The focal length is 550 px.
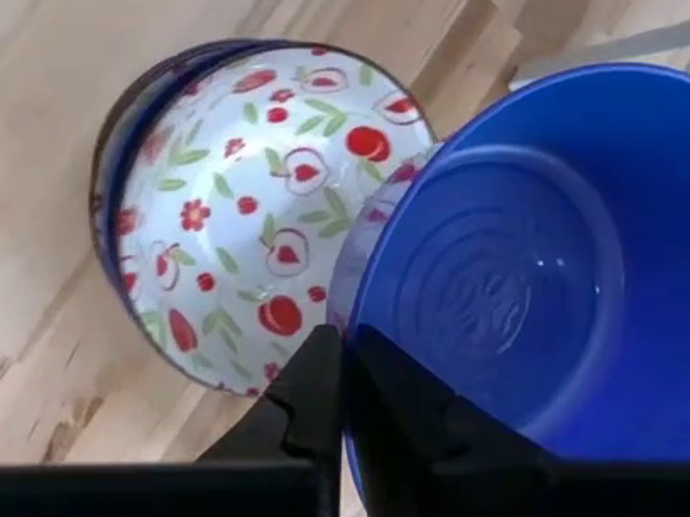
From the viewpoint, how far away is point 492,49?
351 millimetres

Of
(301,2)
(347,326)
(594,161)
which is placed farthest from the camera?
(301,2)

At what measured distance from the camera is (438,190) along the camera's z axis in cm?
14.4

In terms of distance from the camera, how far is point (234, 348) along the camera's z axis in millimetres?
196

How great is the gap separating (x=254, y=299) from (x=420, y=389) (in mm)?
147

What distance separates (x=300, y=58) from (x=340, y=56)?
0.013 metres

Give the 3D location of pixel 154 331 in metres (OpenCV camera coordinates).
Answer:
(-0.059, 0.023, 0.165)

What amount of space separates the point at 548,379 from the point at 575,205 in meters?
0.052

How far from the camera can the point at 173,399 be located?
11.38 inches

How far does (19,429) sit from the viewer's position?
10.07 inches

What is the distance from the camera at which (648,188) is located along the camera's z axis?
0.491 ft

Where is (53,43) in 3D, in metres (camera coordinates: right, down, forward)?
(-0.137, -0.101, 0.242)

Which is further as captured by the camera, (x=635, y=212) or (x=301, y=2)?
(x=301, y=2)

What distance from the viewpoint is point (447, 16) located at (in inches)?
13.10

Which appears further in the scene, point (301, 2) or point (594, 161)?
point (301, 2)

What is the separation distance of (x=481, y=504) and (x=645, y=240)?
13.7 cm

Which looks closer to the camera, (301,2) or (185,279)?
(185,279)

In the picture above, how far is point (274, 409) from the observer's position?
0.069m

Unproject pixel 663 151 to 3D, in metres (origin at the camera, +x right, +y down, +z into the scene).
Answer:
(0.075, -0.026, 0.137)

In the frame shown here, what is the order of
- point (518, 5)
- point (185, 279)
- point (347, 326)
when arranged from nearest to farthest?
point (347, 326) → point (185, 279) → point (518, 5)

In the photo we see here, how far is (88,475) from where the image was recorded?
0.033 metres

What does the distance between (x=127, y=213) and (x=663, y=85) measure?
0.139 m

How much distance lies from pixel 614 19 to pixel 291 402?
413 mm
